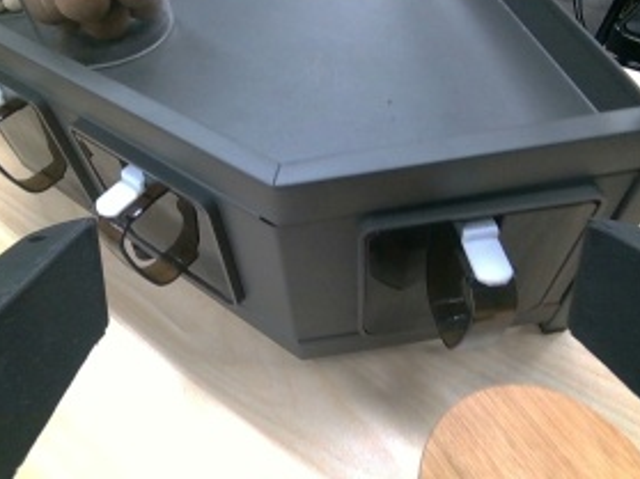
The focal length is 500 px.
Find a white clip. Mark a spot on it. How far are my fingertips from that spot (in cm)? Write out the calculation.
Where the fingertips would meet: pixel (330, 233), depth ~ 11.2 cm
White clip: pixel (482, 250), depth ~ 15.2 cm
Ahead = object depth - fingertip depth = 15.2 - 11.2 = 4.0 cm
Right of the fingertips ~ 5.0 cm
Down from the fingertips ~ 0.8 cm
Total distance = sqrt(ahead**2 + right**2 + down**2) = sqrt(4.0**2 + 5.0**2 + 0.8**2) = 6.5 cm
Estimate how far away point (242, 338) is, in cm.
24.4
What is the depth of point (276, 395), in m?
0.224
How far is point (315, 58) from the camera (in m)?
0.220
